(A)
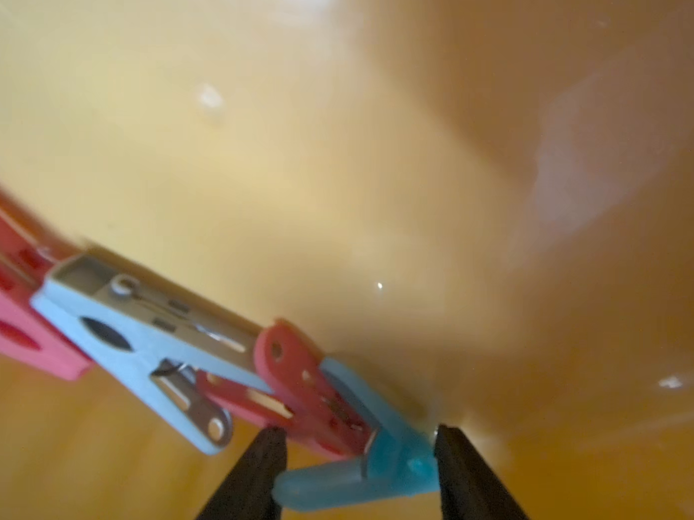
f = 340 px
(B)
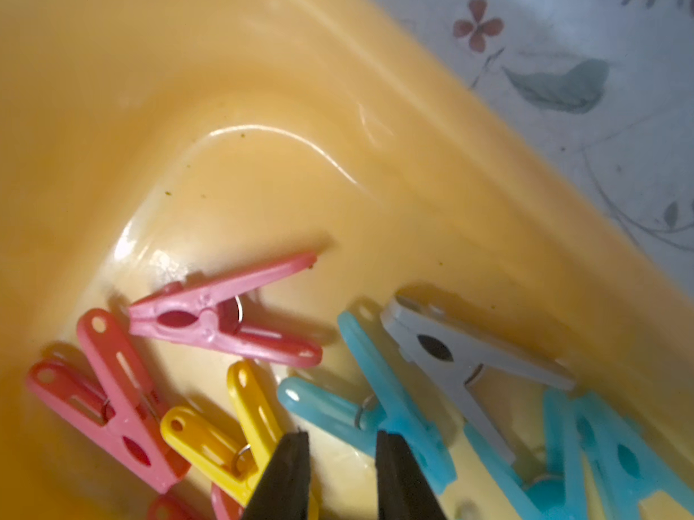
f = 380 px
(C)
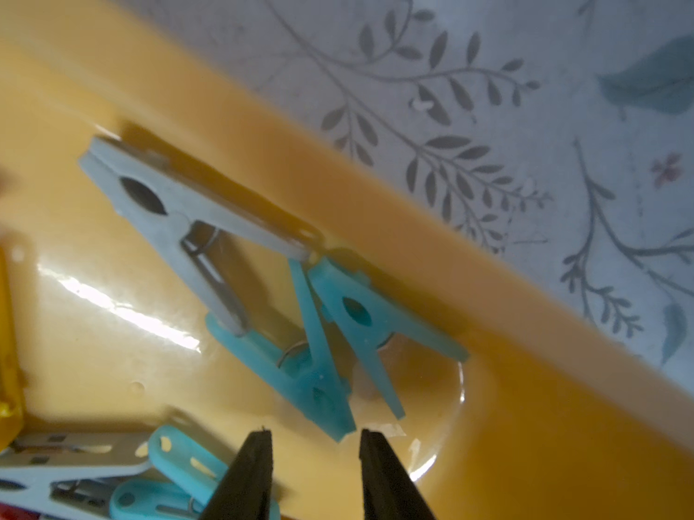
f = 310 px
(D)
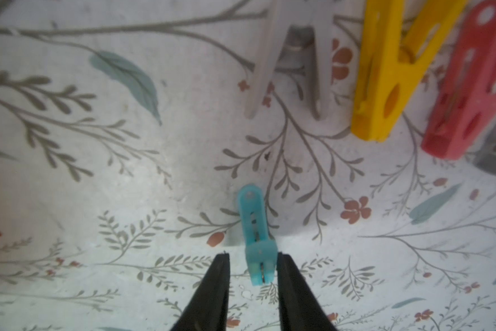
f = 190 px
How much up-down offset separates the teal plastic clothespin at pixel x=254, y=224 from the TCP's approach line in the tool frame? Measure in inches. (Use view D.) up by 0.7 inches
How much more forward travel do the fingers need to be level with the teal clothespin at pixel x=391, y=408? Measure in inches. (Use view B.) approximately 0.6 inches
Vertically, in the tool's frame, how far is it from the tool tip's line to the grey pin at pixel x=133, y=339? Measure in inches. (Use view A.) up by 1.4 inches
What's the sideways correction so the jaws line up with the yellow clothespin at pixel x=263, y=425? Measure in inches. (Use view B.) left by 0.9 inches
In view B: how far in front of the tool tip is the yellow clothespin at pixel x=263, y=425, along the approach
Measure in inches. approximately 0.6 inches
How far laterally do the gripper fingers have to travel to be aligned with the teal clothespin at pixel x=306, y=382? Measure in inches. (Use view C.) left by 0.1 inches
